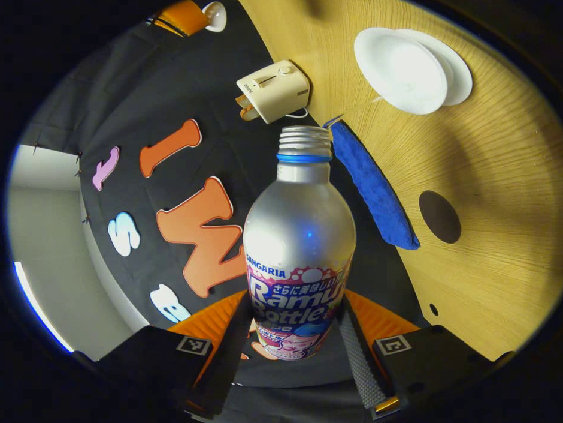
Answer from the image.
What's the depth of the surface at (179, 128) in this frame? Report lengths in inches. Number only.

20.2

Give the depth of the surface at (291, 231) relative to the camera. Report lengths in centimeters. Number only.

8.5

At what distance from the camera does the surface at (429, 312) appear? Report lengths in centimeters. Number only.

37.2

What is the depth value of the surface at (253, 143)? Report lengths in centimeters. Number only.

56.2

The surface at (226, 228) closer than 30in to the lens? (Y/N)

Y

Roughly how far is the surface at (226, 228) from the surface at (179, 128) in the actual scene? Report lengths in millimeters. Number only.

411

